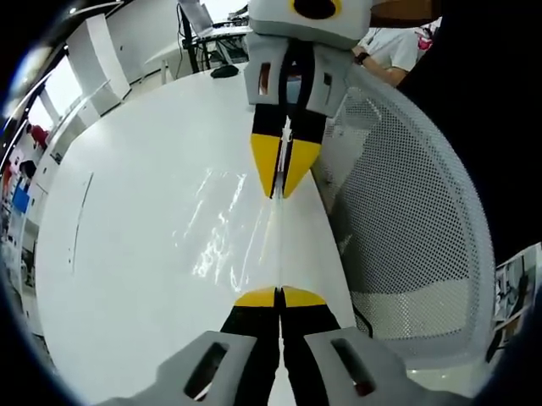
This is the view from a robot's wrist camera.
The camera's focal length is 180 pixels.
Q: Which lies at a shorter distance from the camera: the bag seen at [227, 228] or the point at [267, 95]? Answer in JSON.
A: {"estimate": "point at [267, 95]"}
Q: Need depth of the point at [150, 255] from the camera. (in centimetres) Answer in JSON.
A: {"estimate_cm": 22.4}
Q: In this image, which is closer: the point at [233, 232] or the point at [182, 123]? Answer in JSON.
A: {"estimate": "point at [233, 232]"}
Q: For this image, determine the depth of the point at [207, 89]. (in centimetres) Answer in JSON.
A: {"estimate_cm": 44.3}
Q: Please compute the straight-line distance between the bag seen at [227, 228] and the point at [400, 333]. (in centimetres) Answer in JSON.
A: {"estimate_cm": 27.8}
